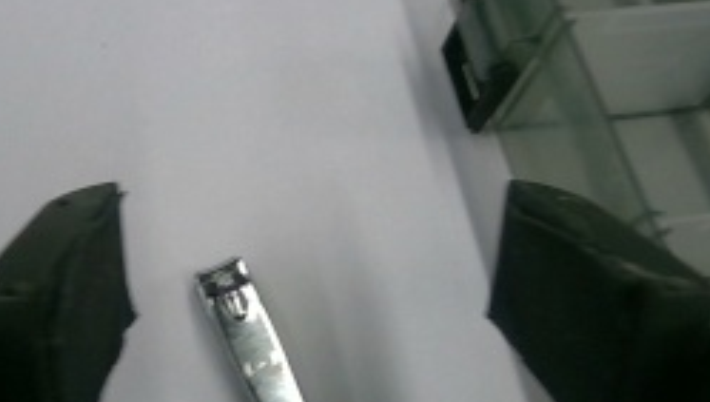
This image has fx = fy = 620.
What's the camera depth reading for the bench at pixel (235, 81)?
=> 166 mm.
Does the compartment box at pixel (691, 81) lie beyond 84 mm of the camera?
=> Yes.
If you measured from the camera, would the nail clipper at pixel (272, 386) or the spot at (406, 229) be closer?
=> The nail clipper at pixel (272, 386).
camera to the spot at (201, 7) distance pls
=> 176 mm.
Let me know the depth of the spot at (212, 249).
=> 143 mm.
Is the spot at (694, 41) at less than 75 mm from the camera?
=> No.
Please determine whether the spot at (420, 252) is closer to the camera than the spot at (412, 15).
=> Yes.
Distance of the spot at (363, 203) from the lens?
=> 156 mm.
